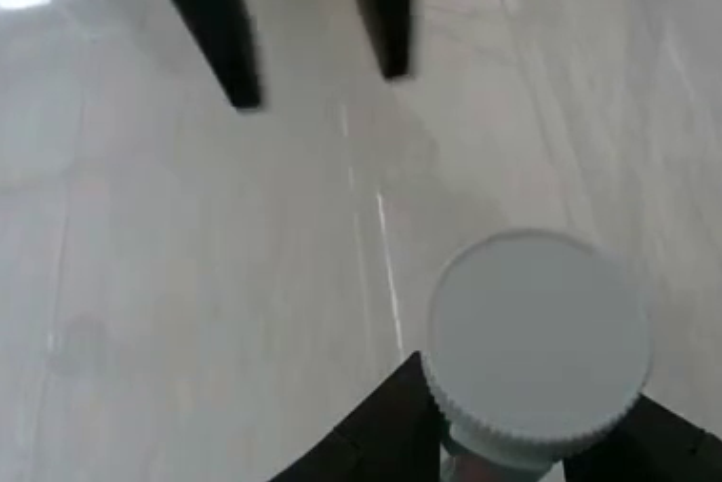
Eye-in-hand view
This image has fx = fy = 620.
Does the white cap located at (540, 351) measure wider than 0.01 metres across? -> Yes.
